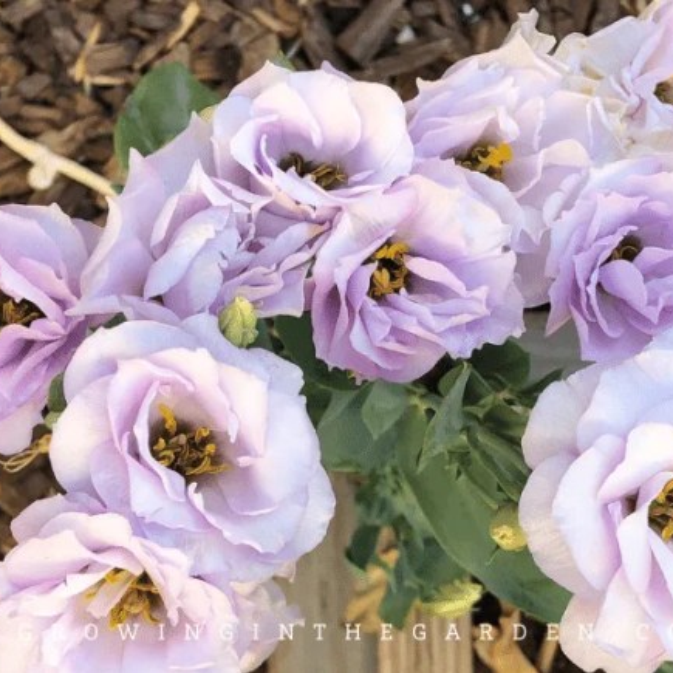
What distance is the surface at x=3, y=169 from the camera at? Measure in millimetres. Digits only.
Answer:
657
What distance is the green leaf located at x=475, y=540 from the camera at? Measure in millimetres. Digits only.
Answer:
472
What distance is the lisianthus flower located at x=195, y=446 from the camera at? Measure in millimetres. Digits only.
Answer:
386
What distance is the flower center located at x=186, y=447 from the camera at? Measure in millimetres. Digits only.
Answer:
385
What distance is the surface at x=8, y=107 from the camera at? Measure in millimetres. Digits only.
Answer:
659
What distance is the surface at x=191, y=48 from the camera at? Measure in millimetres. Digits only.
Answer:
667
